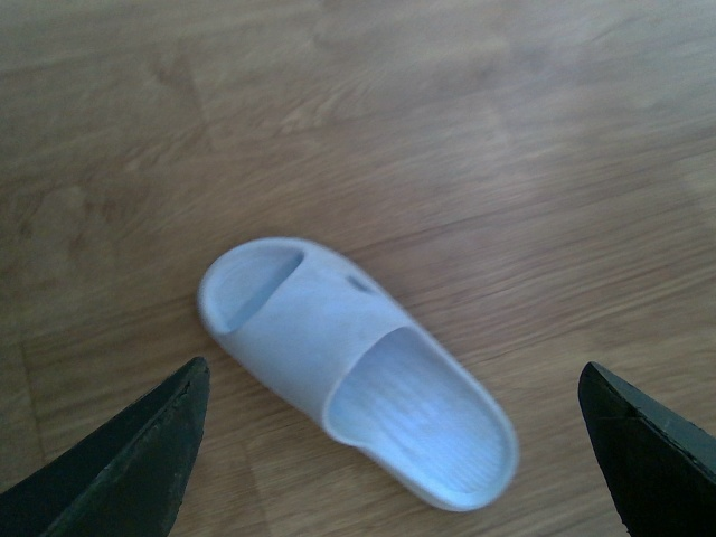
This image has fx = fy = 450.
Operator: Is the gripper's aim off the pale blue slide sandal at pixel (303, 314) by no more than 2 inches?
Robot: No
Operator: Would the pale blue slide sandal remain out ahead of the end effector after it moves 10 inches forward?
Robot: No
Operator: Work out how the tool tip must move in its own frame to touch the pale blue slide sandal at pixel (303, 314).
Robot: 1.7 inches left, 3.8 inches down, 6.2 inches forward
